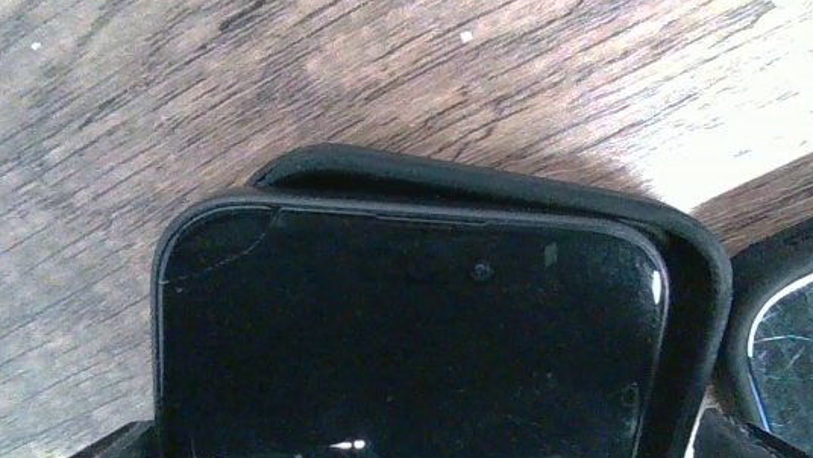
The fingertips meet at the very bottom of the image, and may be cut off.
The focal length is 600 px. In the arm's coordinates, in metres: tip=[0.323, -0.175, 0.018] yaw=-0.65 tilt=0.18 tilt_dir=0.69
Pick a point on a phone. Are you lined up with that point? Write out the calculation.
Phone: pixel (402, 390)
Spot straight below the gripper: (434, 453)
Gap right in the image: about -0.004 m
Gap up in the image: about 0.014 m
Image right, in the arm's axes = (cos(yaw), sin(yaw)) = (cos(-0.65), sin(-0.65)) = (0.796, -0.605)
Image up, in the arm's axes = (-sin(yaw), cos(yaw)) = (0.605, 0.796)
Move = gap right * image right + gap up * image up = -0.004 * (0.796, -0.605) + 0.014 * (0.605, 0.796) = (0.005, 0.014) m
Target = tip + move = (0.323, -0.175) + (0.005, 0.014) = (0.328, -0.161) m
Distance to move = sqrt(0.005^2 + 0.014^2) = 0.015 m
Lined up (within 0.02 m)? 0.015 < 0.02, so yes
